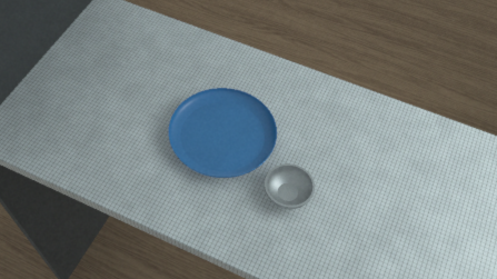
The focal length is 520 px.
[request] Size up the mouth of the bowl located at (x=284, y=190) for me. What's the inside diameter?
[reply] 9cm.
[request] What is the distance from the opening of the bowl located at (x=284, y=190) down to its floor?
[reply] 3cm.
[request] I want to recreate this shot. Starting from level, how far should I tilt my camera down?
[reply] 55 degrees.
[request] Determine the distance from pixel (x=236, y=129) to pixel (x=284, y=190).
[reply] 18cm.
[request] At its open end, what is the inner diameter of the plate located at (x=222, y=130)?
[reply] 23cm.
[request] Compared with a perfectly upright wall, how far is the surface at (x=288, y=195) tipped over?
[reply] 88 degrees.
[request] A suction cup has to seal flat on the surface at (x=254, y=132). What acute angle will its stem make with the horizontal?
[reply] 90 degrees.
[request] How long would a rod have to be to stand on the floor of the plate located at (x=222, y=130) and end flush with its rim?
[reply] 2cm.
